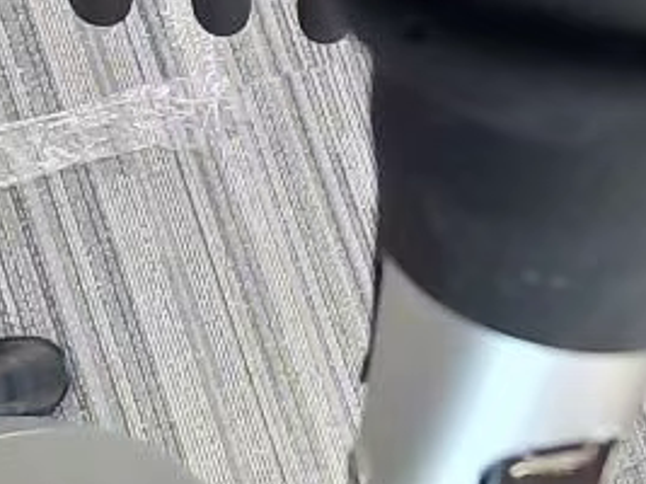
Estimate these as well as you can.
Prompt: From where the camera sits, does the point at (310, 415) lie nearer than the point at (577, 44)?
(1) Yes (2) No
Response: (2)

Prompt: From where the camera sits, does the point at (42, 85) lie nearer than the point at (521, 427)?
(1) Yes (2) No
Response: (2)

Prompt: From where the camera sits, does the point at (601, 344) lie nearer than the point at (325, 223)?
(1) Yes (2) No
Response: (1)

Prompt: How far is the point at (13, 81) from me, looking through this camera?
(1) 25.9 cm (2) 37.1 cm (3) 53.0 cm
Response: (3)

Prompt: How far is the point at (13, 81) away from the point at (577, 44)?
(1) 97.2 cm (2) 170.9 cm (3) 55.3 cm
Response: (3)

